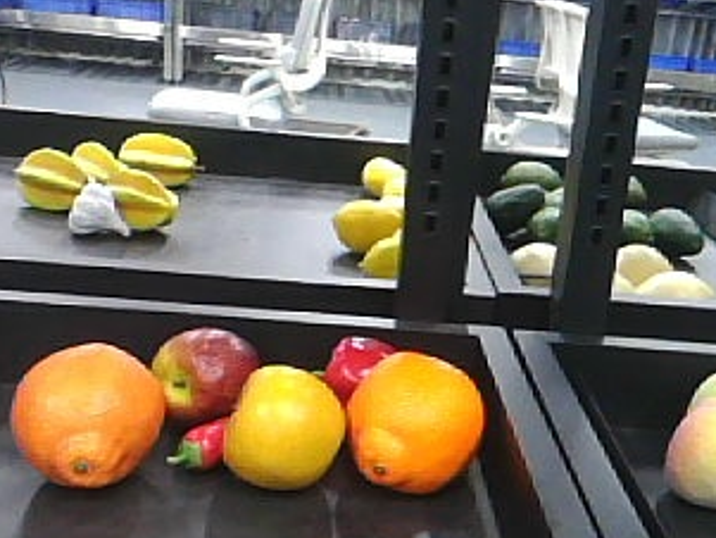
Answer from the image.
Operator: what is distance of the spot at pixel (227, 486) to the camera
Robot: around 0.775 m
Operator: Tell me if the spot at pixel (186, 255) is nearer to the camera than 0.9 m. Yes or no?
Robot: no
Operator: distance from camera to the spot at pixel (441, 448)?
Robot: around 0.755 m
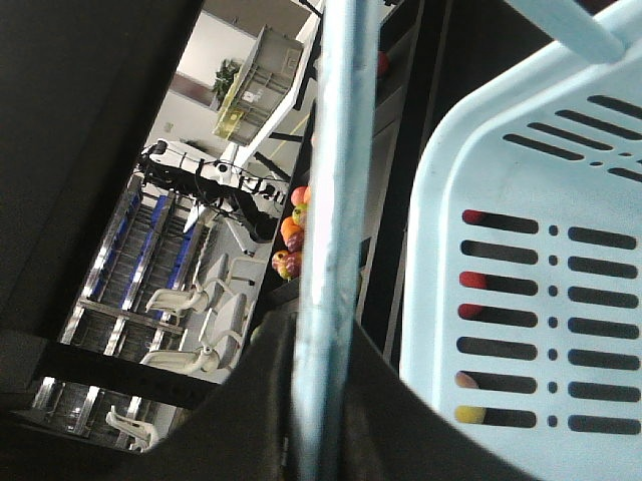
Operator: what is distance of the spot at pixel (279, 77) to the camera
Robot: around 2.381 m
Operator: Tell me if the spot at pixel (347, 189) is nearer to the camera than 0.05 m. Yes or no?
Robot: no
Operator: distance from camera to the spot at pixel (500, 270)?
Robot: around 0.271 m
